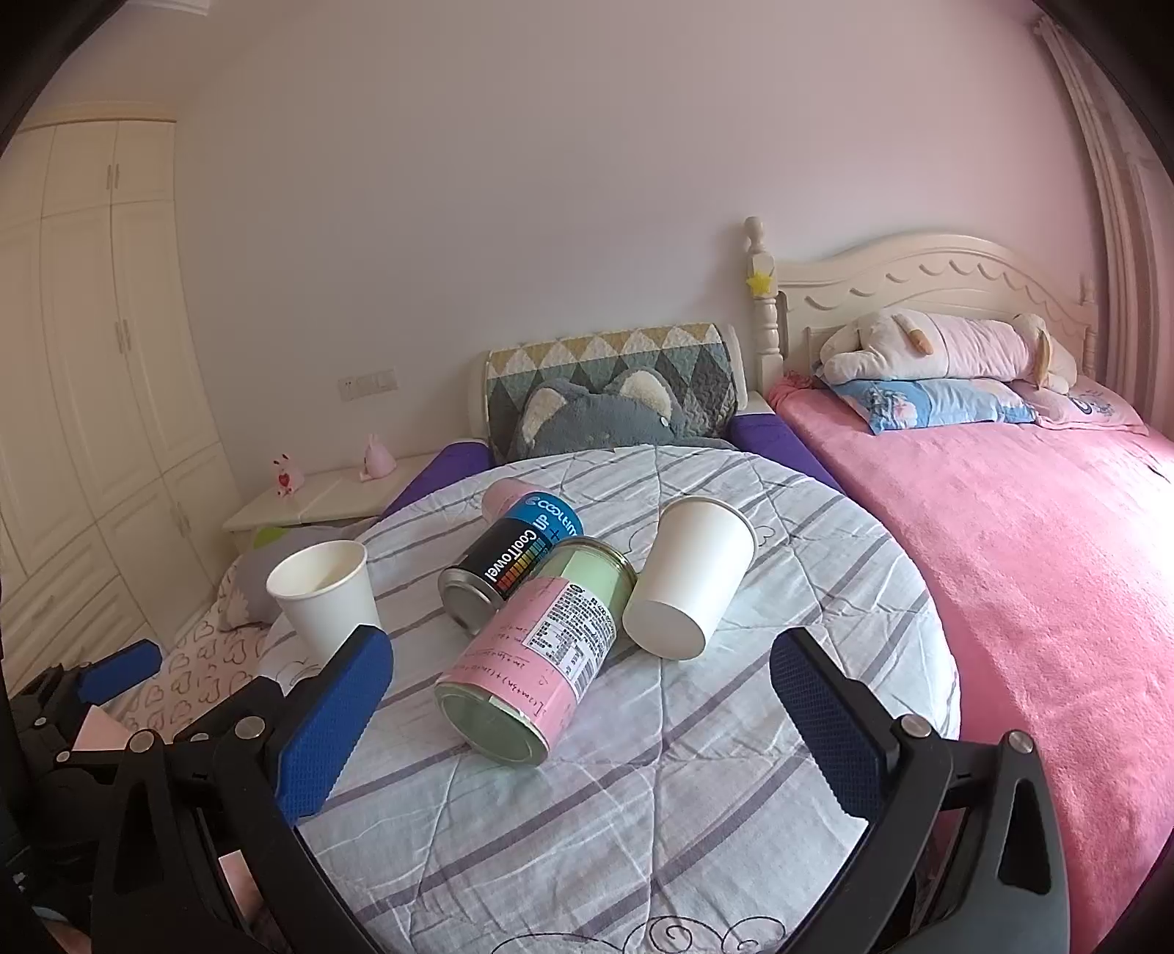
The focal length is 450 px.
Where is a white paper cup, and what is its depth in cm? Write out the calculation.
Pixel: (698, 561)
Edge pixels: (645, 562), (734, 594)
Size in pixels = √((734 − 645)² + (594 − 562)²) = 95 px
Actual size ≈ 5.9 cm
Depth = focal length × actual size ÷ size in pixels = 450 × 5.9 ÷ 95 = 27.9 cm
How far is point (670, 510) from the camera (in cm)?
30.7
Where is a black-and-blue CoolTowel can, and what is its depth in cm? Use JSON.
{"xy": [486, 574], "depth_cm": 28.8}
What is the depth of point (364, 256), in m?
1.237
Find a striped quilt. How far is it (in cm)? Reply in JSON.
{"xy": [679, 823], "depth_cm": 16.5}
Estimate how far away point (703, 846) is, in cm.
15.1
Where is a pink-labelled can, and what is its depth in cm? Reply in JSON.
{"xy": [511, 693], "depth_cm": 19.0}
